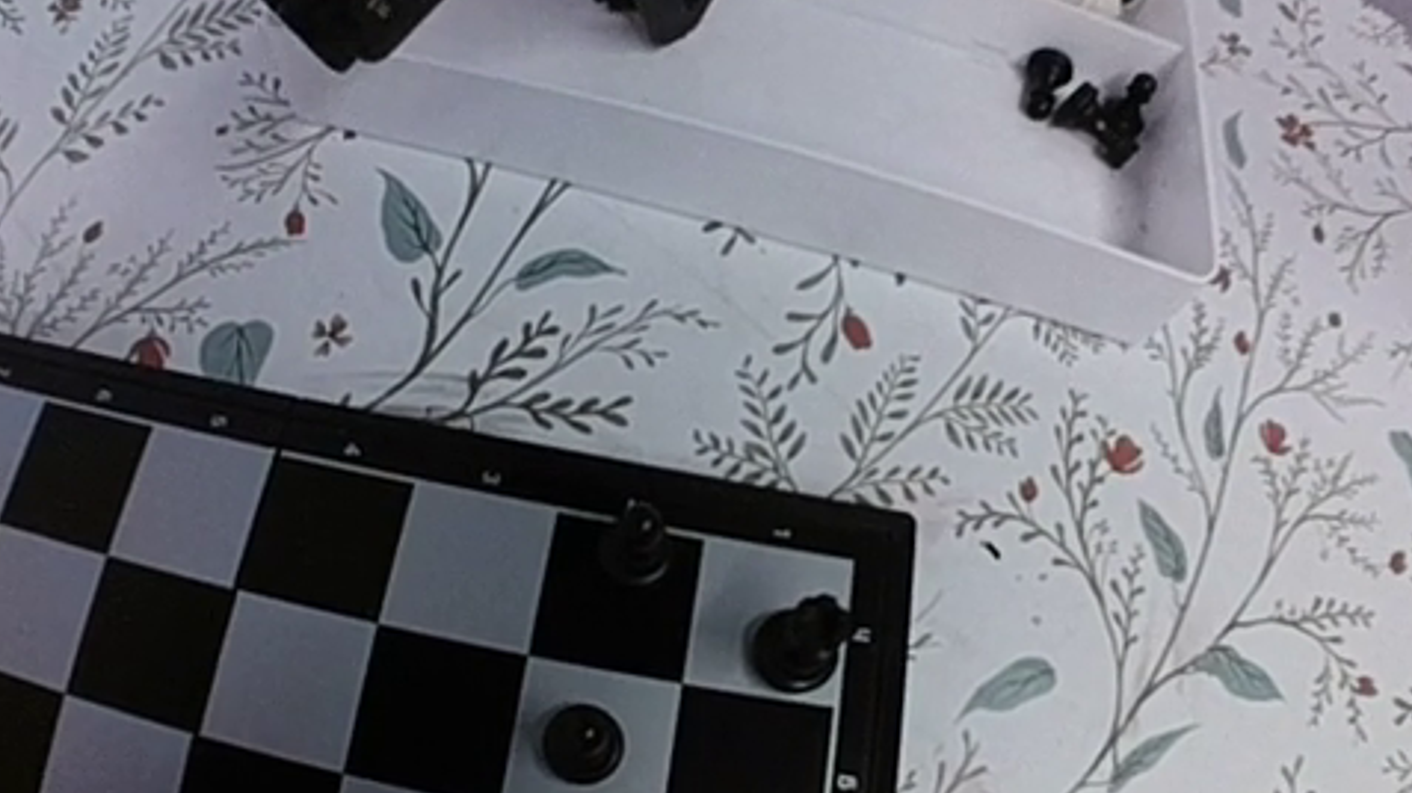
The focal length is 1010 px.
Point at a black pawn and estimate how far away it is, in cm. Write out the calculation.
Location: (800, 637)
Edge pixels: (773, 615), (832, 673)
Apparent span = √((832 - 773)² + (673 - 615)²) = 83 px
Actual span ≈ 1.7 cm
Depth = focal length × actual span / apparent span = 1010 × 1.7 / 83 = 20.7 cm
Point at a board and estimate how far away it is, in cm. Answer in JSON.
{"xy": [187, 664], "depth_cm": 18.0}
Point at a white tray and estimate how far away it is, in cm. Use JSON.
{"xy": [839, 105], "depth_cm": 29.5}
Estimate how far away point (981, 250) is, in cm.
25.5
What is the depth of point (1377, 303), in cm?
30.7
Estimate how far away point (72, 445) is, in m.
0.195
